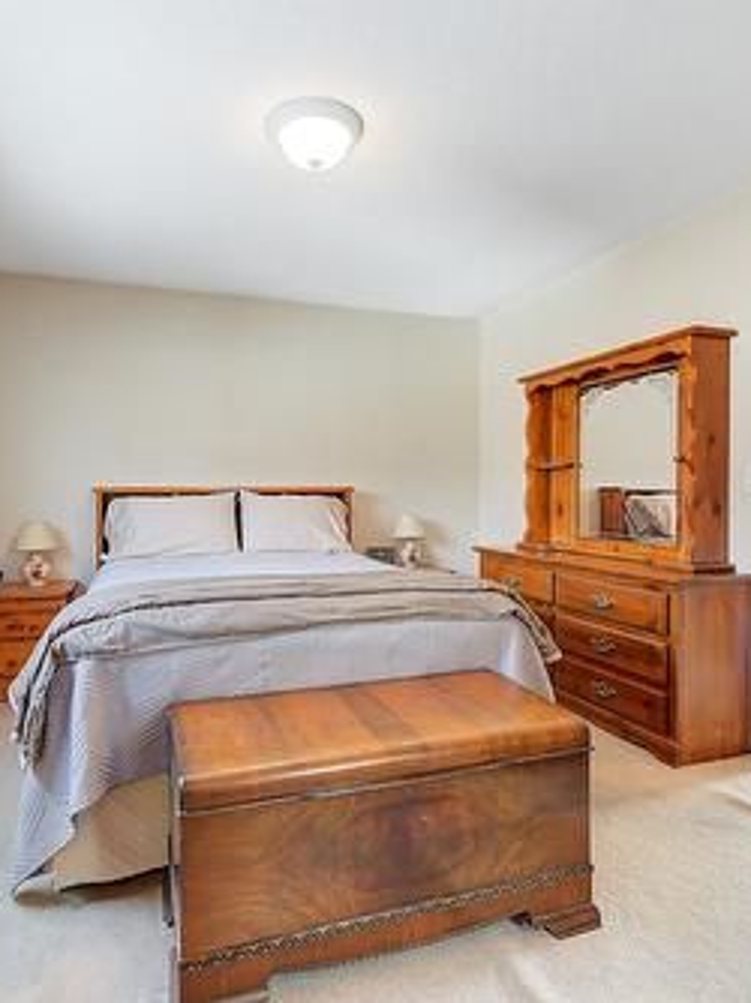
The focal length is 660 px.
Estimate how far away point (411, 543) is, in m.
4.297
